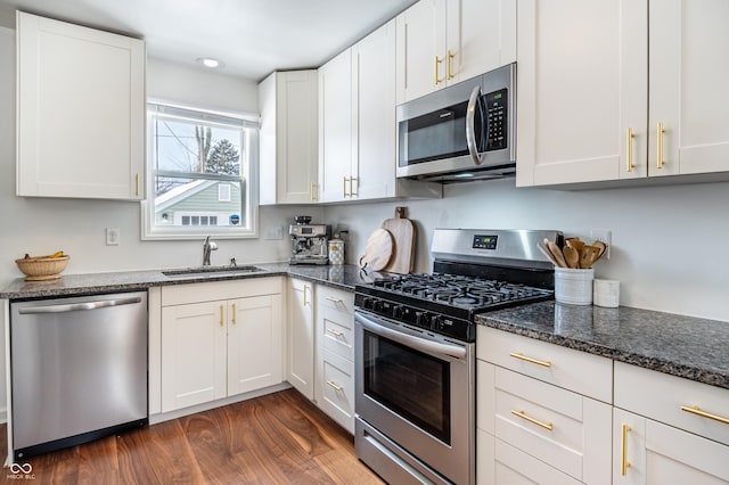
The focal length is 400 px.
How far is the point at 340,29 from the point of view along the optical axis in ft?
8.14

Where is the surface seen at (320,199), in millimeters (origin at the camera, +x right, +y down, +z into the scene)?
(-331, -322, 3025)

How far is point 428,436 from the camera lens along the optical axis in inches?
64.8

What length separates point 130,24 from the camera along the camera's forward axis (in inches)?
95.4

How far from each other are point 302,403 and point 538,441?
71.8 inches

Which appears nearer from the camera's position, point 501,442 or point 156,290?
point 501,442

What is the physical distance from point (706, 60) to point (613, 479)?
1231 millimetres

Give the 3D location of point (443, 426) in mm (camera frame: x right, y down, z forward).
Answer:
(314, 729, 1589)

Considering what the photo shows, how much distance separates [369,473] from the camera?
200 centimetres

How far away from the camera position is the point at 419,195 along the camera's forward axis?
2402mm

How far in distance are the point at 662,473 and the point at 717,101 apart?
103 centimetres

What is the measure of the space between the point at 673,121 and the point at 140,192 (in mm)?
2724

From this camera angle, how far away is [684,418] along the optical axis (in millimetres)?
988

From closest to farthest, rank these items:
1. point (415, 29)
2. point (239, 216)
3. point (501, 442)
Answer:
point (501, 442) < point (415, 29) < point (239, 216)

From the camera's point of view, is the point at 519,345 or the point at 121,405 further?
the point at 121,405

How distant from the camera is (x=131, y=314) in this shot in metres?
2.32

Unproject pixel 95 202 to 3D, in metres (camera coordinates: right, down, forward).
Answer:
(-1.81, -0.27, 2.70)

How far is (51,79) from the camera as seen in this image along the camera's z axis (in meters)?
2.31

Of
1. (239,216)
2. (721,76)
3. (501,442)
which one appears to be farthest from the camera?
(239,216)

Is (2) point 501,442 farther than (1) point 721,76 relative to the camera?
Yes

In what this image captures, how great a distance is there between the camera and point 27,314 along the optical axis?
6.69 ft

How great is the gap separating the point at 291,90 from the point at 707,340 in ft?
9.40

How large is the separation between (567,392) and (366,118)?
189 cm
